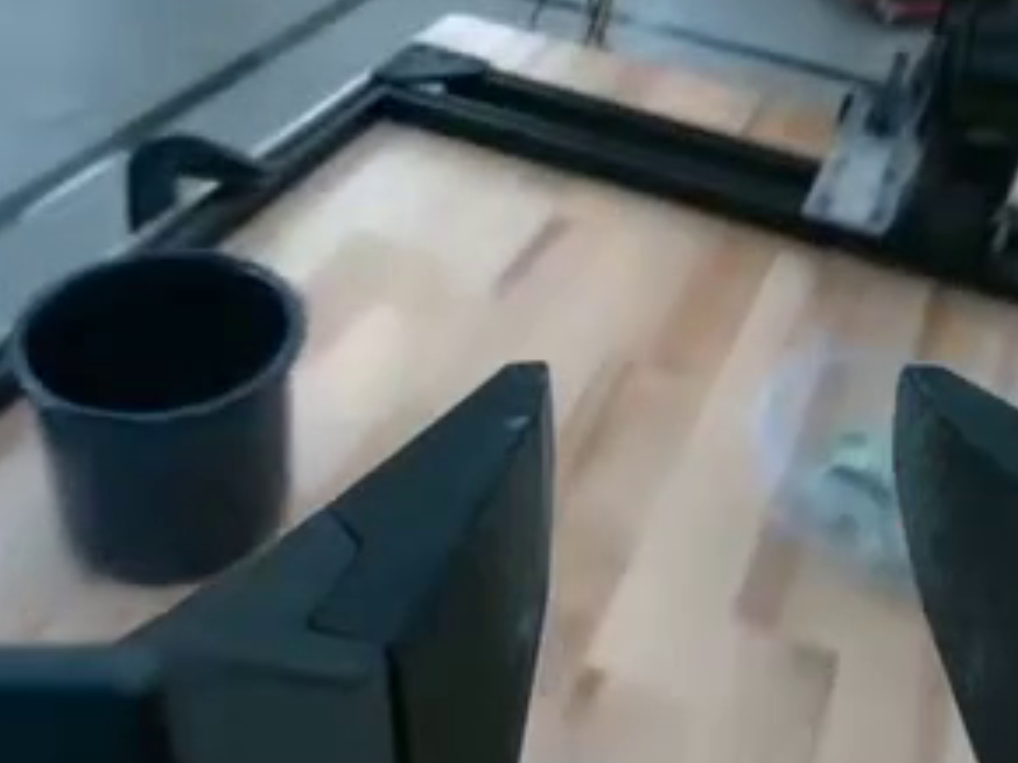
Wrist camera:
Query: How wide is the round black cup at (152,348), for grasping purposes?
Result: approx. 8.2 centimeters
